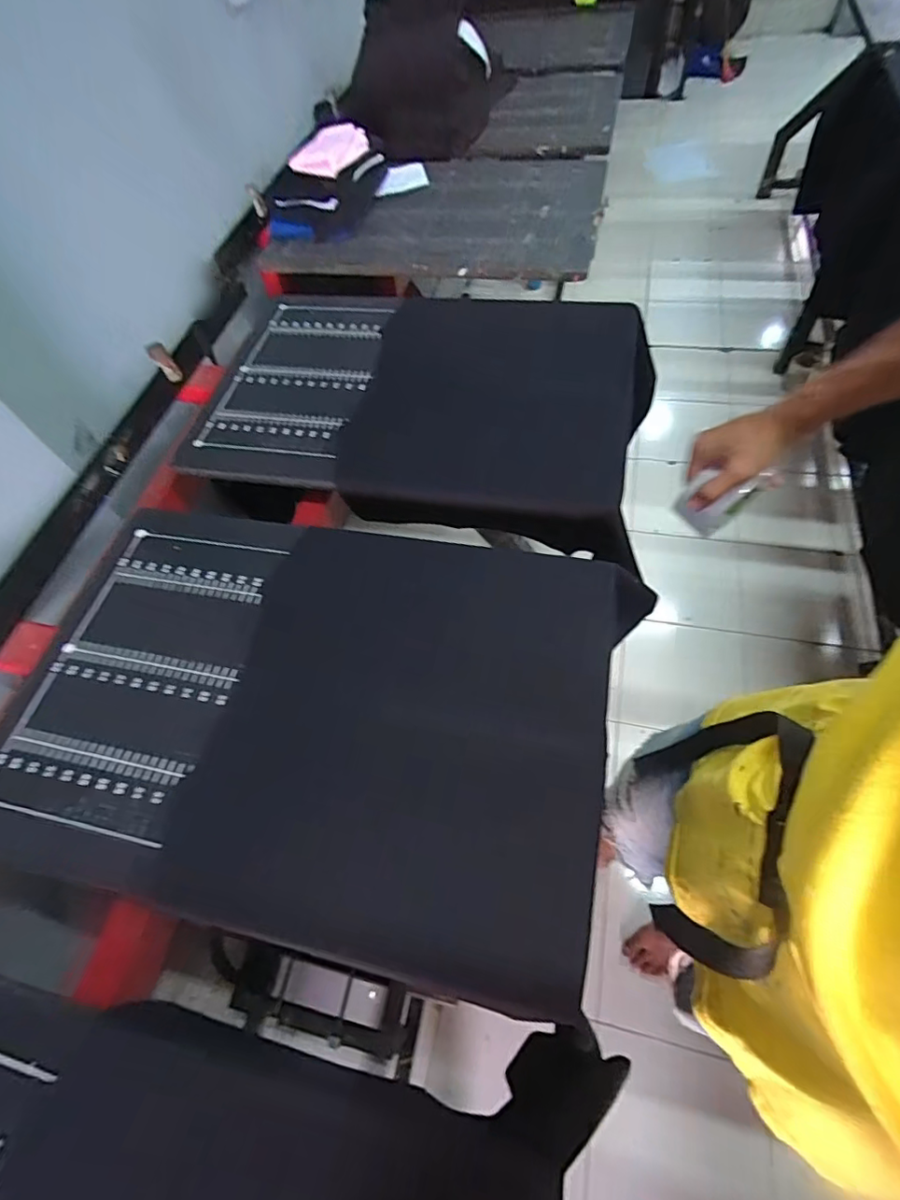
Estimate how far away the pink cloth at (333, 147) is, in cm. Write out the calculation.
Edge pixels: (302, 175), (361, 127)
Real span ≈ 14.1 cm
Apparent span = √((361 - 302)² + (175 - 127)²) = 76 px
Focal length ≈ 520 px
Distance = focal length × real span / apparent span = 520 × 14.1 / 76 = 96.5 cm
